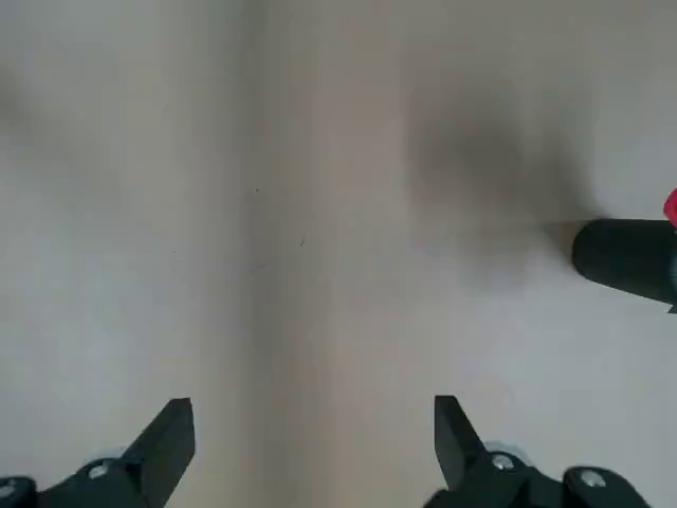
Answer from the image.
Question: Camera-to-point (333, 124) range? Roughly is fine. Reply in plain English.
Answer: Approximately 591 millimetres.

Question: Camera-to-point (551, 486) range? Roughly is fine. Reply in plain English.
Answer: Approximately 94 millimetres.

Question: Camera-to-point (268, 232) range? Roughly is fine. Reply in plain English.
Answer: Approximately 607 millimetres.

Question: Camera-to-point (526, 347) range? Roughly is fine. Reply in plain English.
Answer: Approximately 626 millimetres.

Question: Camera-to-point (68, 199) range? Roughly is fine. Reply in plain English.
Answer: Approximately 602 millimetres.

Question: Camera-to-point (47, 106) range? Roughly is fine. Reply in plain English.
Answer: Approximately 588 millimetres.

Question: the camera and point (432, 489) more than 350 millimetres apart?
Answer: yes

